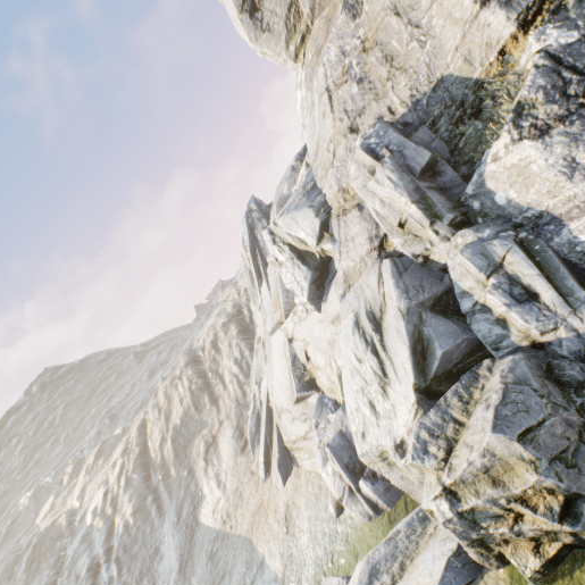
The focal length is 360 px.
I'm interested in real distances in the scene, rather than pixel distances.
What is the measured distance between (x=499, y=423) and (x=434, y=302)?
14.1 feet

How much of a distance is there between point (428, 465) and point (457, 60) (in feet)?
30.8

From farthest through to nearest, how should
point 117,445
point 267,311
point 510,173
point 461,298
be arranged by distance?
point 117,445, point 267,311, point 461,298, point 510,173

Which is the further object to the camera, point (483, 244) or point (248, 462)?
point (248, 462)

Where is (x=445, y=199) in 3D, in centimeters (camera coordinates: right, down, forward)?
(386, -233, 906)

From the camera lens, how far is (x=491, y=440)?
5.48m

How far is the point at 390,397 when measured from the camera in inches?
381

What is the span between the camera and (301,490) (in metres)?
17.1

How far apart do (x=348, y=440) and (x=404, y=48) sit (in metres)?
12.9

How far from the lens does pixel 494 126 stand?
8.00m

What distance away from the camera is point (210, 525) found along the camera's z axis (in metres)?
22.8

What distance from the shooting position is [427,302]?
9.31 metres

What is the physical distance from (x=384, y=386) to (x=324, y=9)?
49.1 feet

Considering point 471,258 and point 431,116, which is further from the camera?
point 431,116

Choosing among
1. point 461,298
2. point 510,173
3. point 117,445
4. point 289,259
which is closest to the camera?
point 510,173

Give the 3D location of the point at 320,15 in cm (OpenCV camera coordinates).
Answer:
(121, -1150, 1533)

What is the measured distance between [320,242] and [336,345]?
4269mm

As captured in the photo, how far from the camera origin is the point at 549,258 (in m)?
7.15

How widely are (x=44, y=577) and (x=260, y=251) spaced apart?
35280 millimetres

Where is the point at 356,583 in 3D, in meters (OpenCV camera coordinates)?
(1.71, 7.77, 9.49)

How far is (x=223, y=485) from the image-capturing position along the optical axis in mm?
24368

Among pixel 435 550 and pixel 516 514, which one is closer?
pixel 516 514

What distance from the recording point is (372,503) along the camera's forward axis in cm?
1188
